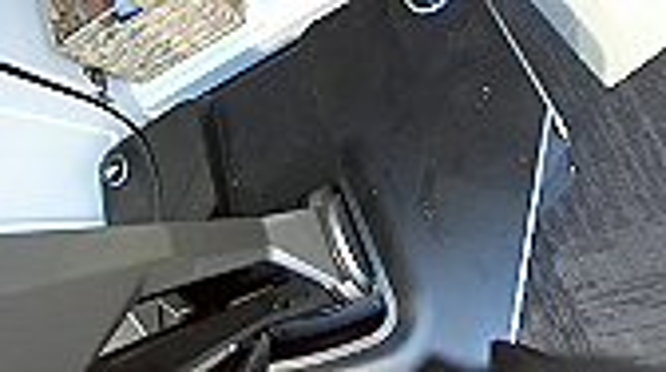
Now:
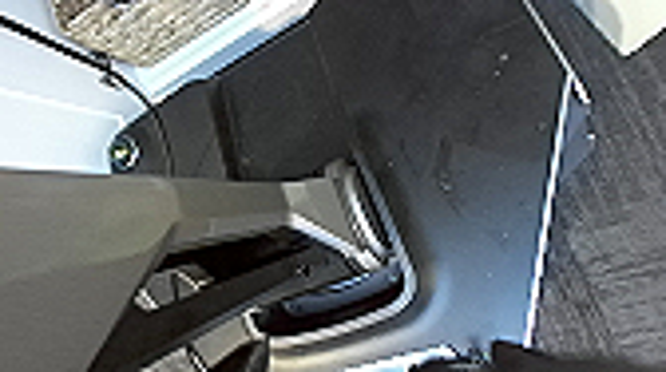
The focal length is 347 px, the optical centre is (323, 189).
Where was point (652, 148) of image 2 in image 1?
[636, 178]
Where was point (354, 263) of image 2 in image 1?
[335, 291]
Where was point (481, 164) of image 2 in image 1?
[464, 195]
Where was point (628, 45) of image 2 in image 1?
[612, 77]
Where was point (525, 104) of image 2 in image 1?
[507, 138]
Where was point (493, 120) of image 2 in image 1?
[476, 152]
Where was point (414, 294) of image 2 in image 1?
[396, 325]
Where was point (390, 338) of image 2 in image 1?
[374, 365]
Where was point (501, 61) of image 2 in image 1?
[485, 94]
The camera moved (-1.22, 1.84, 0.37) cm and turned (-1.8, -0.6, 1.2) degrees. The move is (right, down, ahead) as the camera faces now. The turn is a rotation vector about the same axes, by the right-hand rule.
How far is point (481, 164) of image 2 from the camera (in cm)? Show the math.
Same point in image 1: (464, 195)
Lens distortion: small
Corrected for the turn = (464, 195) rotated by (1.8, 0.6, -1.2) degrees = (468, 181)
Disparity in y = 181 - 164 = 17 px
Pixels from centre = 181 - 189 = -8 px
Depth = (focal length · move down - pixels from centre · move ahead) / disparity = (347 · 1.84 - (-8) · 0.37) / 17 = (638.48 - (-2.96)) / 17 = 641.44 / 17 = 37.7 cm
